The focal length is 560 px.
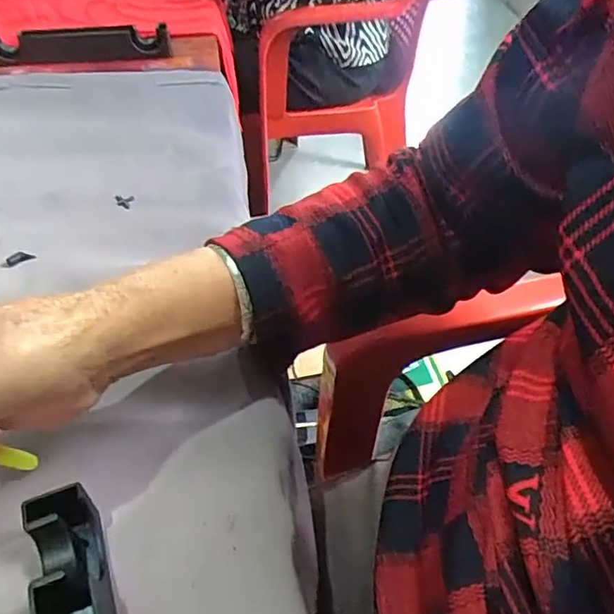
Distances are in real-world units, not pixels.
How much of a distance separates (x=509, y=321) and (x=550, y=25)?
0.21 m

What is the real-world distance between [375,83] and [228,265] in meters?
0.88

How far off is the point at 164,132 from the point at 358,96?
0.61 metres

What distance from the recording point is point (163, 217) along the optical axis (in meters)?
0.44

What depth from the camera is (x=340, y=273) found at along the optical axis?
286 millimetres

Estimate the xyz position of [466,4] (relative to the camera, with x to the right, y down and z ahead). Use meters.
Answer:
(0.704, -1.335, 2.474)

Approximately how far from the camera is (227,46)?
2.405ft

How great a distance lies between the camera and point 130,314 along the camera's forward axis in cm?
23.6

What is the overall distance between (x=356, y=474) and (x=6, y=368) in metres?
0.26

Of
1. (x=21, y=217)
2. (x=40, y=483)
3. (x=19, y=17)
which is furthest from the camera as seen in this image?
(x=19, y=17)

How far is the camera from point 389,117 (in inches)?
43.77

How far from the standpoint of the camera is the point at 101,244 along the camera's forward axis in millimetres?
407

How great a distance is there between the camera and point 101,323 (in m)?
0.23

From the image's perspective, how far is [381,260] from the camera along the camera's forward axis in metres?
0.29

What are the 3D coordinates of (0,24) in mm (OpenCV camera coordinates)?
(-378, -348, 699)

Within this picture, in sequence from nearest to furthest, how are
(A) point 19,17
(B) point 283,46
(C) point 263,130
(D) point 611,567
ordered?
(D) point 611,567 → (A) point 19,17 → (B) point 283,46 → (C) point 263,130

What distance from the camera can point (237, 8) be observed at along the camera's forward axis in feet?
3.08

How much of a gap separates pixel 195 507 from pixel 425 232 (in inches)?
7.17

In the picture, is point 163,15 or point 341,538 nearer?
point 341,538

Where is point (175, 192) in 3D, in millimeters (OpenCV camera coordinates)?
(-108, -94, 461)

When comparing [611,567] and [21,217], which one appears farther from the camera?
[21,217]

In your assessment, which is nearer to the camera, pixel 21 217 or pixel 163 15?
pixel 21 217

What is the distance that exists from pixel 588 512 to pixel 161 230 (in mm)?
336
